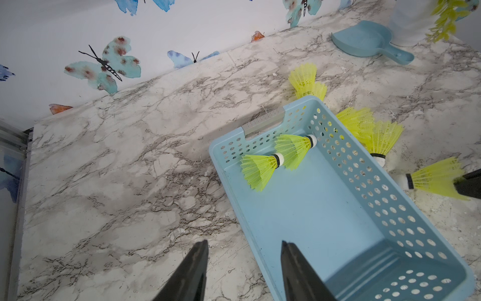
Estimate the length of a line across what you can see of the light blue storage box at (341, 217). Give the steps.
True size ≈ 21.0 cm
Edge pixels: (267, 283), (389, 176)
Size in pixels = √((389 − 267)² + (283 − 176)²) = 162 px
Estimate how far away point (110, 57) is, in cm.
38.2
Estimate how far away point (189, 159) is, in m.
0.349
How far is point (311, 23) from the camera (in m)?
0.519
